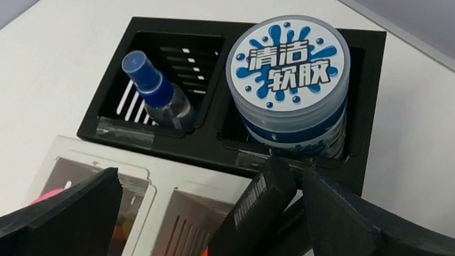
The forward distance from the fingertips along the approach axis to the blue cap located at x=153, y=90 is 93 mm.
With the gripper as reference, the blue round tub located at x=288, y=83 sits to the right.
Looking down the gripper's axis, the fingertips are behind the blue round tub located at x=288, y=83 by 50 mm.
The left/right displacement of the blue cap located at x=153, y=90 relative to the tool tip is 42 mm to the left.
With the gripper as reference, the orange highlighter located at x=245, y=229 sits to the right.
